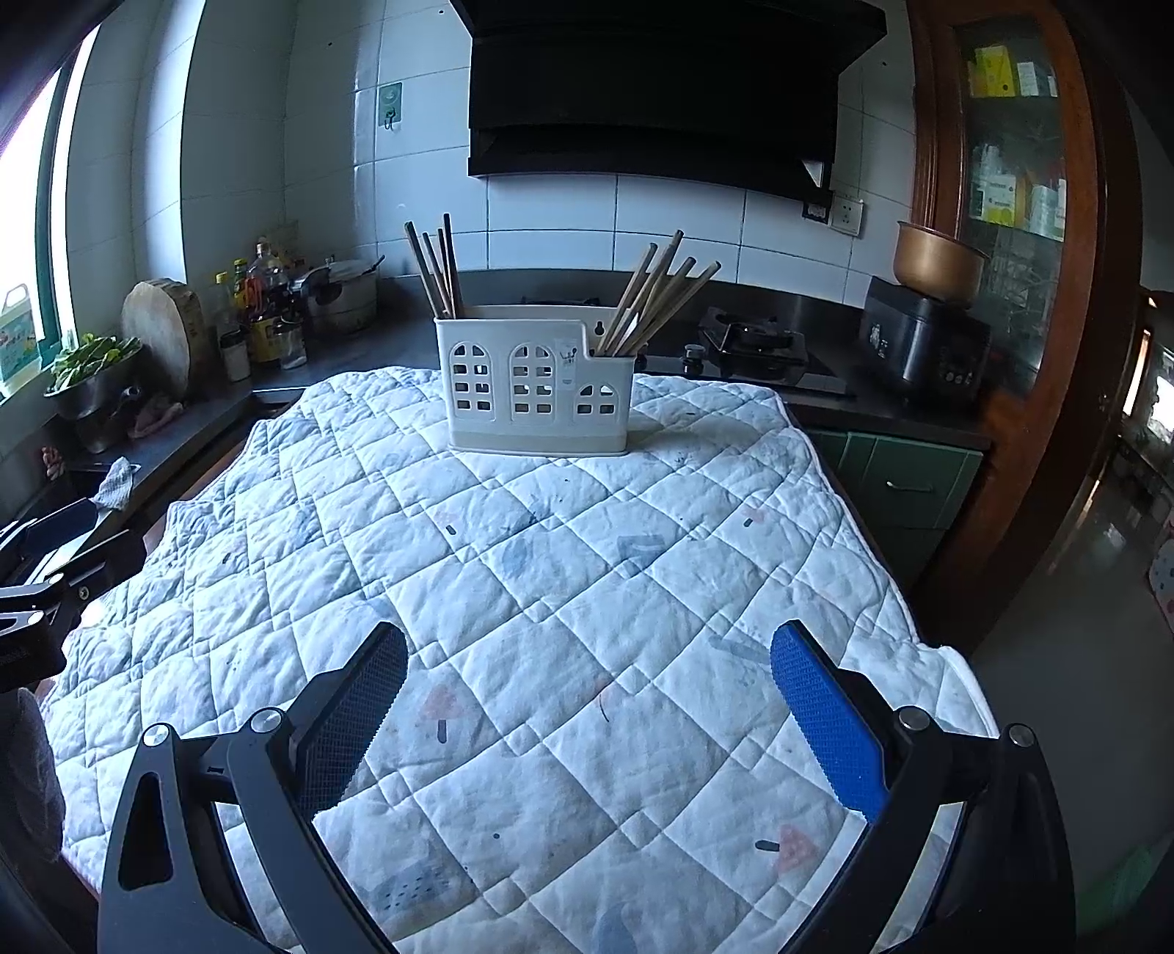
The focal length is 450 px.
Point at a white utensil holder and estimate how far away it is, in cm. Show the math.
Location: (523, 379)
Edges: (443, 380), (632, 380)
Span in the image = 632 − 443 = 189 px
True span ≈ 18.7 cm
Depth = focal length × true span ÷ span in the image = 450 × 18.7 ÷ 189 = 44.5 cm
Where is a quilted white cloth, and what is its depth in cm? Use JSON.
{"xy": [588, 766], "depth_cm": 20.7}
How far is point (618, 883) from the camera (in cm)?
15.4
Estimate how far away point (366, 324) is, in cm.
100.3
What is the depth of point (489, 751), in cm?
21.2
